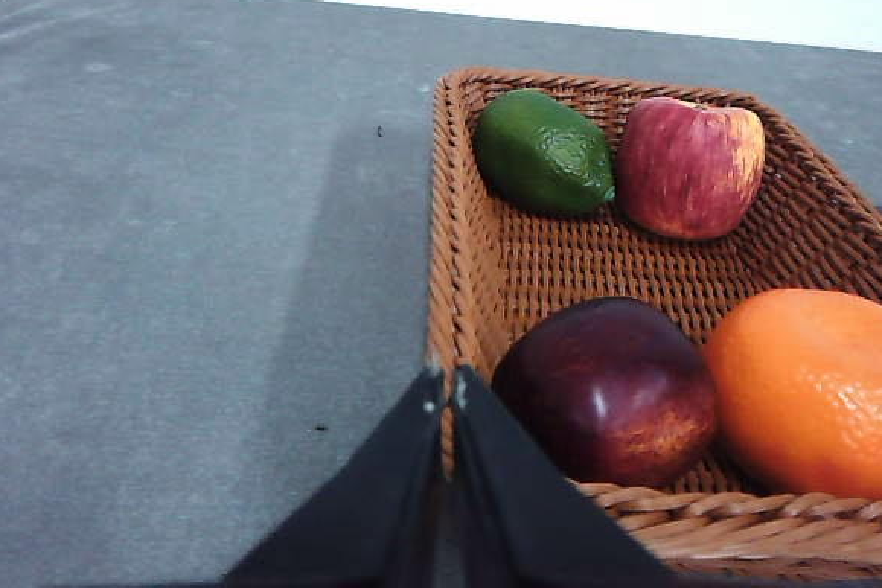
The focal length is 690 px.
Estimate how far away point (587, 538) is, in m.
0.07
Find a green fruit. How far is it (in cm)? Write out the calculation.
Position in the image: (544, 151)
Opposite edges: (477, 123), (614, 192)
Span in pixels = √((614 − 477)² + (192 − 123)²) = 153 px
True span ≈ 8.0 cm
Depth = focal length × true span / span in pixels = 690 × 8.0 / 153 = 36.1 cm
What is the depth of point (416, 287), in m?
0.33
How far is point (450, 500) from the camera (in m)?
0.19
